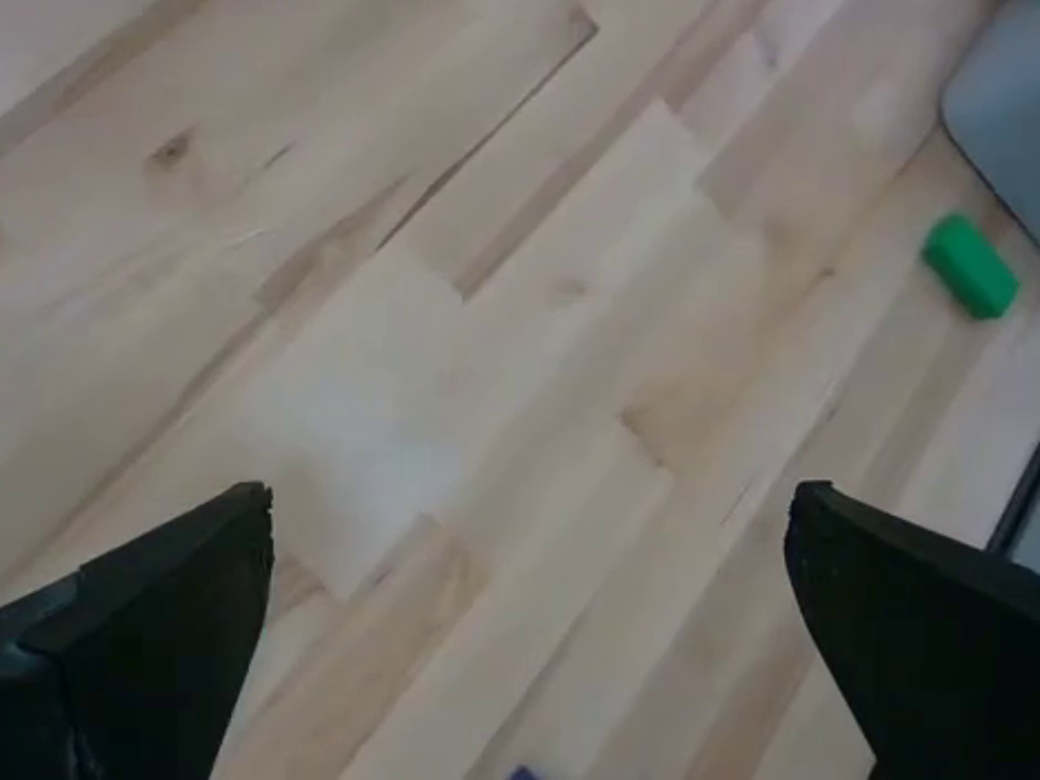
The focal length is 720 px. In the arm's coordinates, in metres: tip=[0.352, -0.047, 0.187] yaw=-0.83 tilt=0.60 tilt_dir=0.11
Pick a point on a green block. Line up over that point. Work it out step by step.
Green block: pixel (983, 283)
Spot straight below the gripper: (315, 492)
Error right in the picture ≈ 0.378 m
Error up in the picture ≈ 0.115 m
Picture right, in the arm's axes = (cos(yaw), sin(yaw)) = (cos(-0.83), sin(-0.83)) = (0.675, -0.738)
Picture up, in the arm's axes = (-sin(yaw), cos(yaw)) = (0.738, 0.675)
Move = error right × picture right + error up × picture up = 0.378 × (0.675, -0.738) + 0.115 × (0.738, 0.675) = (0.340, -0.201) m
Target = tip + move = (0.352, -0.047) + (0.340, -0.201) = (0.692, -0.248) m
Distance to move = √(0.340² + (-0.201)²) = 0.395 m
Already lined up (within 0.02 m)? 0.395 ≥ 0.02, so no
